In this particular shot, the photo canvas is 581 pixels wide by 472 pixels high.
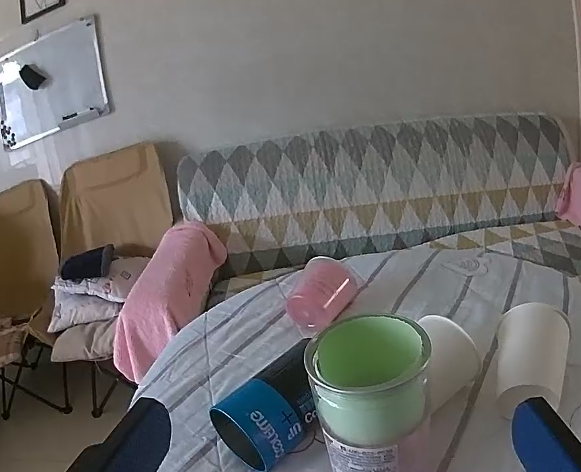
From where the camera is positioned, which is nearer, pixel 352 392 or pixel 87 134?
pixel 352 392

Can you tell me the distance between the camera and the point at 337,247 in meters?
1.463

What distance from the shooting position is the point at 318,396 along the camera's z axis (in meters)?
0.203

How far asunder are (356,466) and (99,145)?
168.0 cm

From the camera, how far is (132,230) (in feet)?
5.115

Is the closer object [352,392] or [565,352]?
[352,392]

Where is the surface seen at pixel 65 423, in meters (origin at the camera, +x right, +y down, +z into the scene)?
(-0.929, 0.710, 1.363)

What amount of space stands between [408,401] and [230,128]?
150.3cm

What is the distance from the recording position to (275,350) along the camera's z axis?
436mm

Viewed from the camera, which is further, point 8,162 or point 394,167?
point 8,162

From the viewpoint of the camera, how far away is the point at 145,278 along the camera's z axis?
3.471 ft

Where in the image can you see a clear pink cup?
(373, 411)

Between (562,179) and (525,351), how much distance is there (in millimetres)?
1495

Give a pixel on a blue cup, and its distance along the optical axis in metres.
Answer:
[267,421], 0.275 metres

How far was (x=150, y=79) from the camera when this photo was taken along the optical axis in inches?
59.05

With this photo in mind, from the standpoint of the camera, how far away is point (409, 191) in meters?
1.448

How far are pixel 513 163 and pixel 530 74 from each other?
1.603 feet

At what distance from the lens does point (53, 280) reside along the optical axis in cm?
156.5

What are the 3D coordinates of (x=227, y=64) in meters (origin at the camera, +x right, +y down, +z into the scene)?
(-0.253, -0.664, 1.494)
